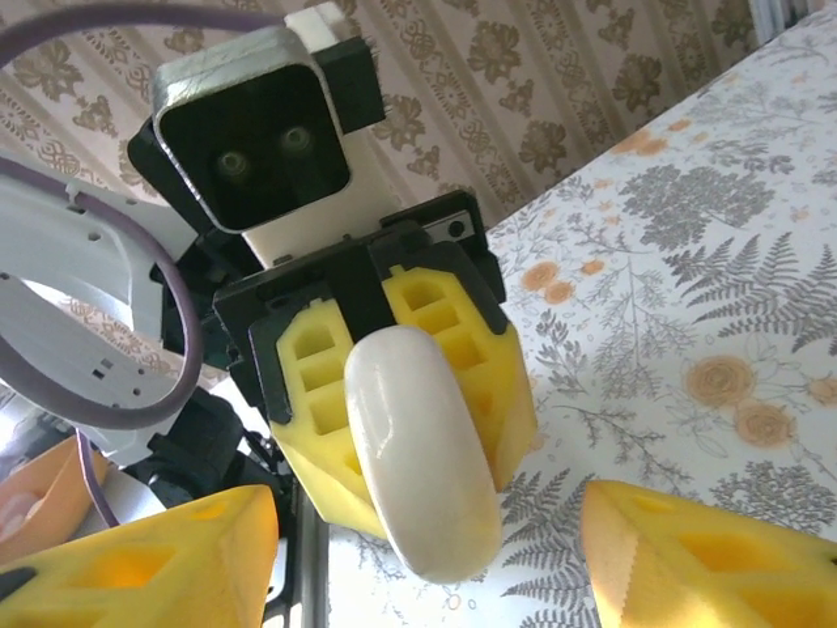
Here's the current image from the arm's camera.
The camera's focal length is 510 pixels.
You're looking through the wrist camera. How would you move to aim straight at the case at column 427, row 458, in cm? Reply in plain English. Jog 0.0 centimeters left and 1.3 centimeters up.
